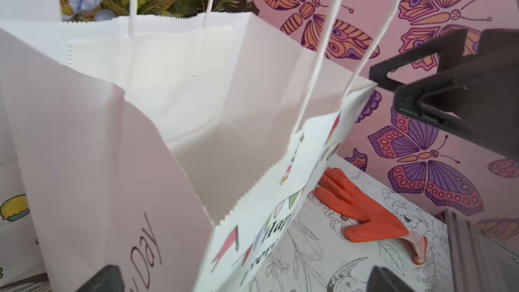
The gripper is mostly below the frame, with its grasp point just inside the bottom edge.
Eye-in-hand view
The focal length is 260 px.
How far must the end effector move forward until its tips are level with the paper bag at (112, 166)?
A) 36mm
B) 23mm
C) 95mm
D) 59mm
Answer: A
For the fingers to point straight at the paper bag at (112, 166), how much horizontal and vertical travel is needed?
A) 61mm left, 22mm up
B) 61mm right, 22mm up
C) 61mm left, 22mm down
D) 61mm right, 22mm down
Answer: A
